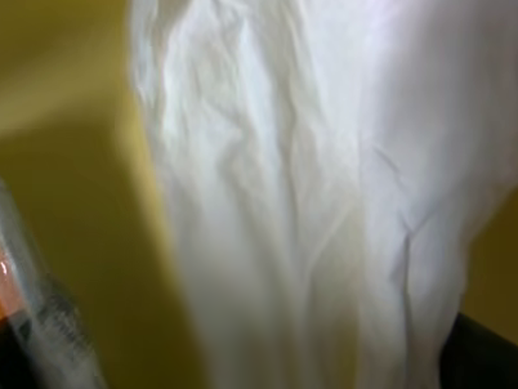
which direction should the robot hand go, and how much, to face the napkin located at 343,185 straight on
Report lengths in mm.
right by 26 millimetres; up by 31 millimetres
